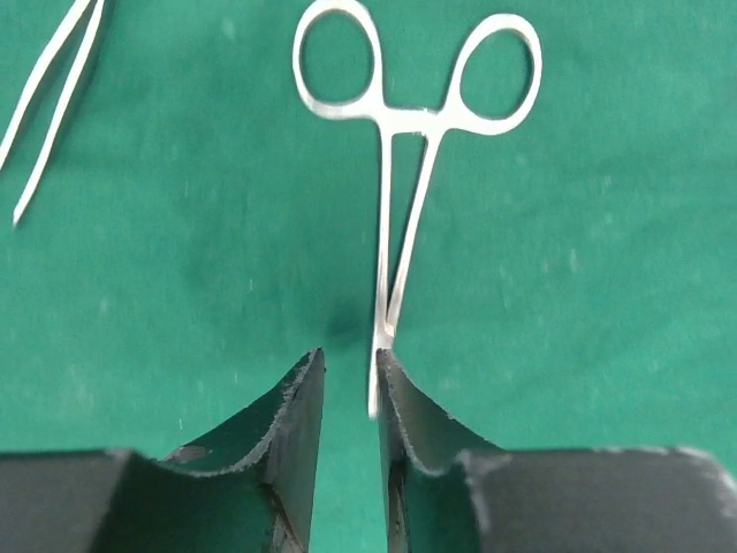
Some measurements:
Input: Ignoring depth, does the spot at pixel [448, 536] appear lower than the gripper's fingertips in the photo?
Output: yes
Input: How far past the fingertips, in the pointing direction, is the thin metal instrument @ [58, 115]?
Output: 0.035 m
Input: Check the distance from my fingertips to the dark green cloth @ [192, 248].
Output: 0.061 m
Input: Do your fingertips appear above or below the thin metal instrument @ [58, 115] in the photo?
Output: below
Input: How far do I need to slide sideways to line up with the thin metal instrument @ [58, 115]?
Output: 0.079 m to the left
